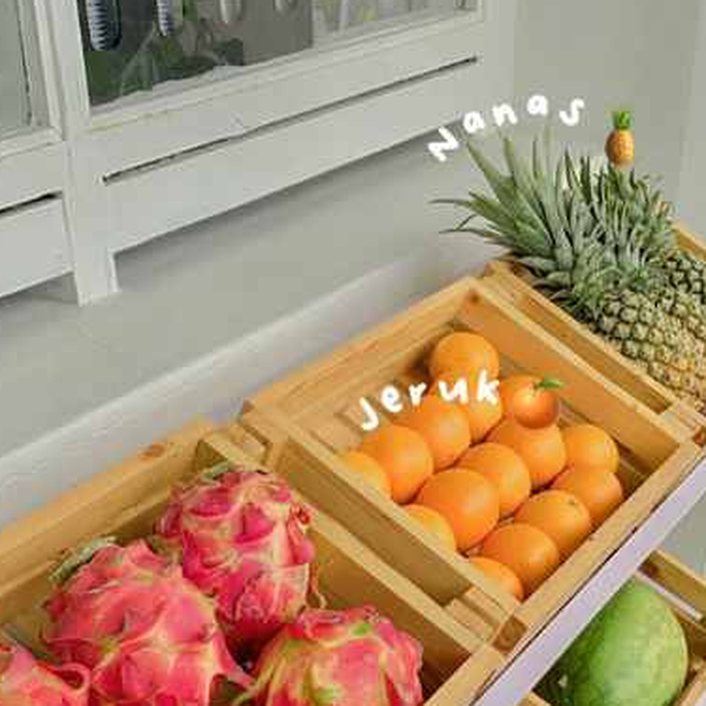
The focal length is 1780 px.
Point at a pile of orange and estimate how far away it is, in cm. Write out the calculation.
Position in the image: (496, 467)
Edge pixels: (413, 407), (590, 531)
Span in the image = √((590 - 413)² + (531 - 407)²) = 216 px
True span ≈ 17.7 cm
Distance from the camera = focal length × true span / span in the image = 1780 × 17.7 / 216 = 145.9 cm
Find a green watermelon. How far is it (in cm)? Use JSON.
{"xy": [622, 669], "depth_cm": 166.1}
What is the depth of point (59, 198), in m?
1.438
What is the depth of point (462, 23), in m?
1.877
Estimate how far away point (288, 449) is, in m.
1.294
